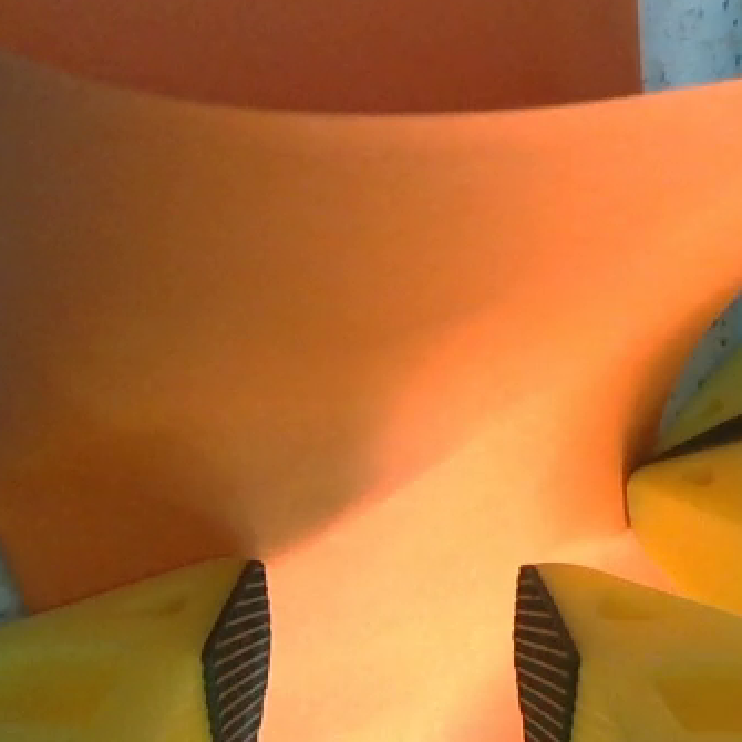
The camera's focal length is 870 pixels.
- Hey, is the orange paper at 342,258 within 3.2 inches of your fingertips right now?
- yes
